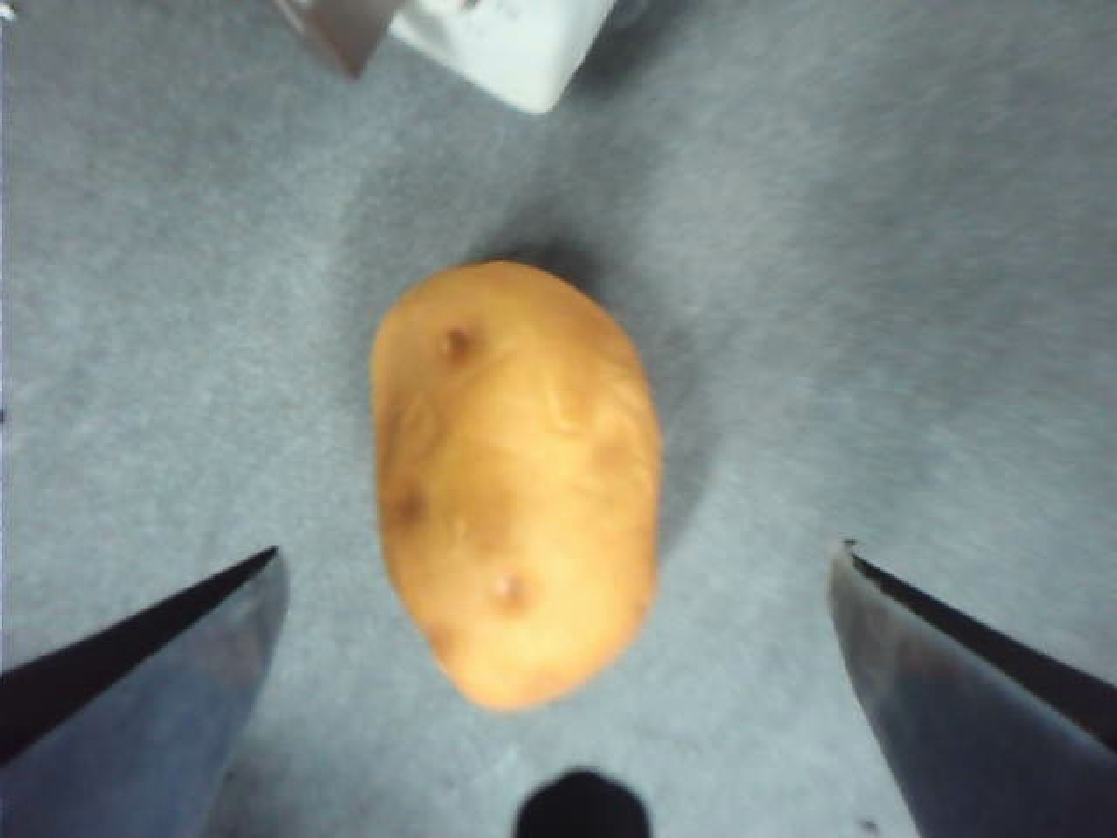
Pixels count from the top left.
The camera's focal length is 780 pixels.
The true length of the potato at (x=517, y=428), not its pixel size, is 8.7 centimeters.
